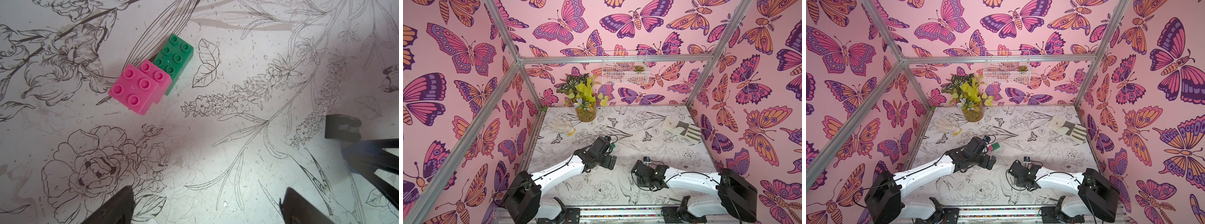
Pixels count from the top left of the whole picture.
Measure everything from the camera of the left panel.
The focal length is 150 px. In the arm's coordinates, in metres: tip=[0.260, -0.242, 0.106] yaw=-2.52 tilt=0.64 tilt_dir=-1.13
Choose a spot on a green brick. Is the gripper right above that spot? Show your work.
Green brick: at (175, 55)
Spot straight below the gripper: (199, 166)
Offset right in the image ≈ -0.030 m
Offset up in the image ≈ 0.123 m
Image right, in the arm's axes = (cos(yaw), sin(yaw)) = (cos(-2.52), sin(-2.52)) = (-0.813, -0.582)
Image up, in the arm's axes = (-sin(yaw), cos(yaw)) = (0.582, -0.813)
Move = offset right × image right + offset up × image up = -0.030 × (-0.813, -0.582) + 0.123 × (0.582, -0.813) = (0.096, -0.083) m
Goal = tip + move = (0.260, -0.242) + (0.096, -0.083) = (0.356, -0.325) m
Distance to move = √(0.096² + (-0.083)²) = 0.127 m
Lined up (within 0.02 m)? 0.127 ≥ 0.02, so no
